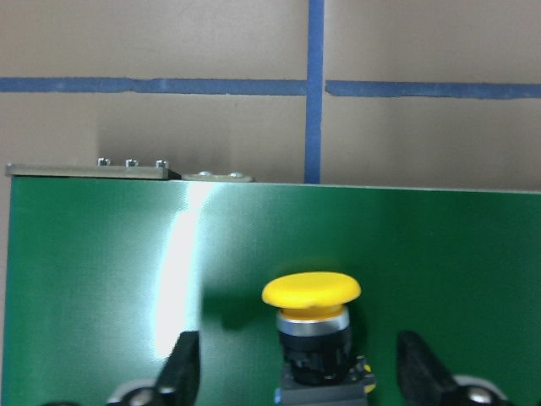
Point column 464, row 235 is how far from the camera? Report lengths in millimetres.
179

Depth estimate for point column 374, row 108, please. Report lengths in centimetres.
25.1

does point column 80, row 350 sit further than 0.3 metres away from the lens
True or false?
false

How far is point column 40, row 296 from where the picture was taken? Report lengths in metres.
0.183

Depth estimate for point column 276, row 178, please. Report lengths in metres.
0.252

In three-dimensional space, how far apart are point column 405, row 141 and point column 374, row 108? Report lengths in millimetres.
29

